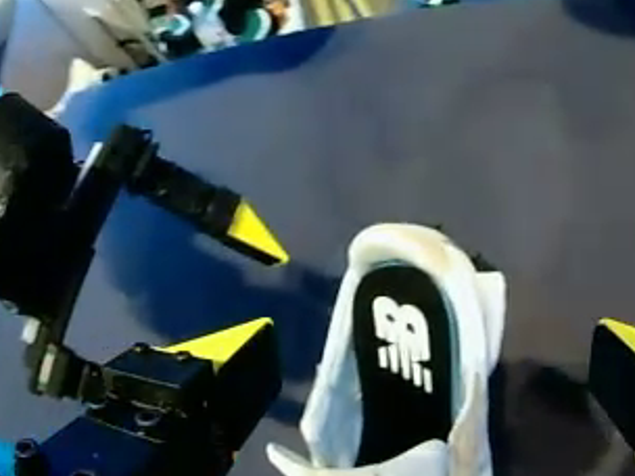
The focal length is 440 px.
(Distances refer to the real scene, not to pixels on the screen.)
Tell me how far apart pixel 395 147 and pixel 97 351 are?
425 millimetres

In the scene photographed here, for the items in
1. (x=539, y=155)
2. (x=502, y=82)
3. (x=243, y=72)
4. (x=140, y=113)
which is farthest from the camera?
(x=140, y=113)

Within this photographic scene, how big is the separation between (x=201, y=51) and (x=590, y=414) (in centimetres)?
126.0

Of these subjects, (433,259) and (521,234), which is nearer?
(433,259)

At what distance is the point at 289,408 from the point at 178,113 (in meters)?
0.420

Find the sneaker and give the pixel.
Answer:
(410, 466)

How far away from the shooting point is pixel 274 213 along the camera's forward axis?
1.389ft

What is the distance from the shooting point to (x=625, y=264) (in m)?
0.254

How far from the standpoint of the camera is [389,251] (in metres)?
0.227

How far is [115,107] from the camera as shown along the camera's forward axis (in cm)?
69.7

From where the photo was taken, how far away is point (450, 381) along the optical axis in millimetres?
236

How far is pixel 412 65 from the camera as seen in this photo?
1.361 feet

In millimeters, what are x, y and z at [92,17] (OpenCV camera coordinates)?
(-1154, -951, 1746)

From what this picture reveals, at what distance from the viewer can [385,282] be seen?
0.793ft

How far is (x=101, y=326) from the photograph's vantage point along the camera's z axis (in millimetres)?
495

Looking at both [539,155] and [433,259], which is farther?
[539,155]

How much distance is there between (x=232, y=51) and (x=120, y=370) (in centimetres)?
58.2

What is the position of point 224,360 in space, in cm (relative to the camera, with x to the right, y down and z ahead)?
(-2.2, 2.7, 9.5)
